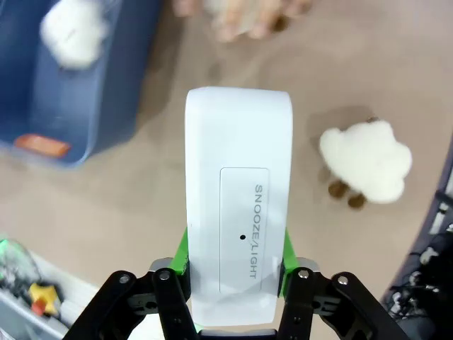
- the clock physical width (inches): 1.7
